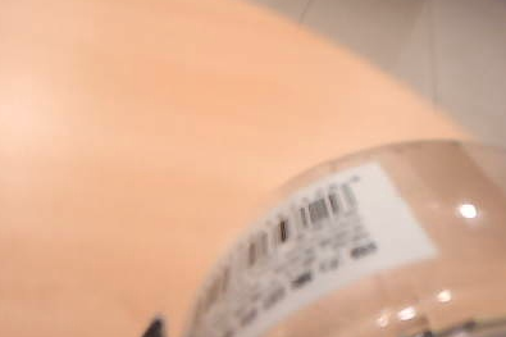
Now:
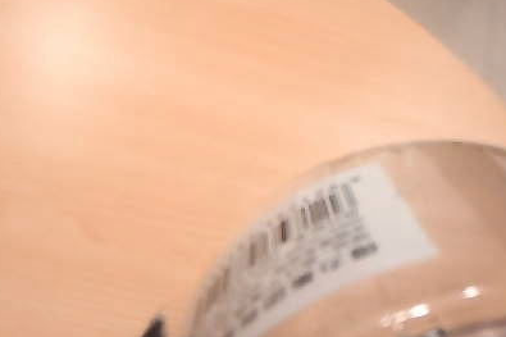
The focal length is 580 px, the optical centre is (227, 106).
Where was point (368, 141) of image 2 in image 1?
hidden
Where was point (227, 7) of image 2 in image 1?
[206, 78]
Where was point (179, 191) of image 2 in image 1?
[194, 268]
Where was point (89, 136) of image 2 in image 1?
[99, 222]
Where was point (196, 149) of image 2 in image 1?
[202, 223]
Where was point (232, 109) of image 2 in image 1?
[228, 179]
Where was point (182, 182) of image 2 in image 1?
[195, 258]
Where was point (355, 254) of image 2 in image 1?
on the gripper
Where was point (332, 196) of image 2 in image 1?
on the gripper
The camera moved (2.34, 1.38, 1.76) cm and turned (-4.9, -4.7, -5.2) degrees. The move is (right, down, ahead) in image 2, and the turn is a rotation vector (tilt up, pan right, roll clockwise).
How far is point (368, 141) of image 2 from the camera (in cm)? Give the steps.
Match in image 1: hidden, so can't triangulate
Depth by eye ≈ 33.8 cm
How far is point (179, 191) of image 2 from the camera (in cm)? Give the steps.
Match in image 1: (194, 268)
Lens distortion: small
With the camera's turn undone = (194, 268) rotated by (4.9, 4.7, 5.2) degrees = (230, 214)
Disparity in x = 230 − 179 = 51 px
Pixels from centre = 230 − 227 = 3 px
Depth = (focal length × move right − pixels from centre × move ahead) ÷ disparity = (580 × 2.34 − 3 × 1.76) ÷ 51 = (1357.2 − 5.28) ÷ 51 = 1351.92 ÷ 51 = 26.5 cm
